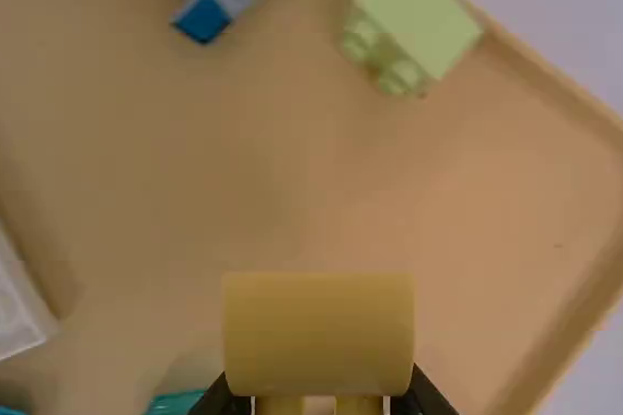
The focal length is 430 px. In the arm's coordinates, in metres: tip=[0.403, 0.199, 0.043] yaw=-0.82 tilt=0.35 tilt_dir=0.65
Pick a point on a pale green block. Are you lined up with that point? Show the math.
Pale green block: at (414, 25)
Spot straight below the gripper: (320, 384)
Error right in the image ≈ 0.027 m
Error up in the image ≈ 0.087 m
Image right, in the arm's axes = (cos(yaw), sin(yaw)) = (cos(-0.82), sin(-0.82)) = (0.682, -0.731)
Image up, in the arm's axes = (-sin(yaw), cos(yaw)) = (0.731, 0.682)
Move = error right * image right + error up * image up = 0.027 * (0.682, -0.731) + 0.087 * (0.731, 0.682) = (0.082, 0.040) m
Goal = tip + move = (0.403, 0.199) + (0.082, 0.040) = (0.485, 0.239) m
Length of the move = sqrt(0.082^2 + 0.040^2) = 0.091 m
Lined up (within 0.02 m)? 0.091 >= 0.02, so no
